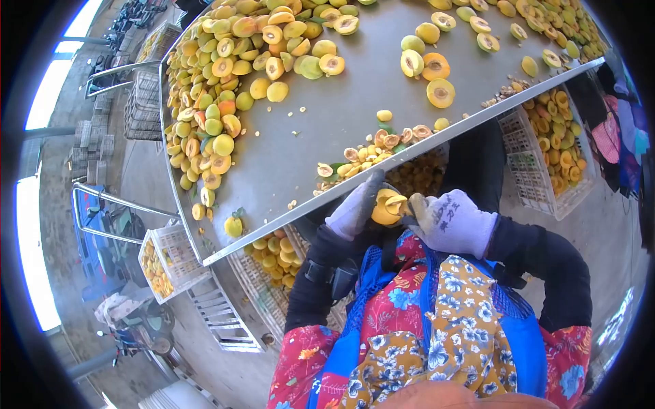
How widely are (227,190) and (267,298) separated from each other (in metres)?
0.539

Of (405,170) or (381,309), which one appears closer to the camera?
(381,309)

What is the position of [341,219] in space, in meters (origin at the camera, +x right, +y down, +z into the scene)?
(0.007, 0.027, 0.330)

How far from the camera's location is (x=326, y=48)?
40.2 centimetres

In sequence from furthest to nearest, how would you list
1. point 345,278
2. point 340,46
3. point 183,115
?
1. point 183,115
2. point 340,46
3. point 345,278

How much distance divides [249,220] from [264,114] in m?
0.298

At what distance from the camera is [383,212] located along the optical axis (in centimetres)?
34.3

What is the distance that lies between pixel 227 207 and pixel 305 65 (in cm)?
45.6

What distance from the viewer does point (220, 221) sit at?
0.592m

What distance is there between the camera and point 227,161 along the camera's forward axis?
52.0 cm

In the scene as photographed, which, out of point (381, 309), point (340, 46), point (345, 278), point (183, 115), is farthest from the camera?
point (183, 115)

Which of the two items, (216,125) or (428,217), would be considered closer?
(428,217)

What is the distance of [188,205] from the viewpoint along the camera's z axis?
2.036 ft

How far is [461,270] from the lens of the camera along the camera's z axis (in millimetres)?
223

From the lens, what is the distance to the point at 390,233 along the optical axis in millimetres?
596

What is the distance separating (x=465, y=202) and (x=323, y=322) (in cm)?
34.0

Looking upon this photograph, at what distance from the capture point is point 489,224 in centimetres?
23.0

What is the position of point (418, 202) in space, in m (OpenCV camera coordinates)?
(0.117, -0.001, 0.285)

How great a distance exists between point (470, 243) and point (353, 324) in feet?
0.638

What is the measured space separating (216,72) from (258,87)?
0.507 feet

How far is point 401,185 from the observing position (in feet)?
2.334

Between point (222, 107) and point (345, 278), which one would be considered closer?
point (345, 278)

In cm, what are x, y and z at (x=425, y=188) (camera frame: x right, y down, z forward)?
(31.8, -5.2, 70.4)
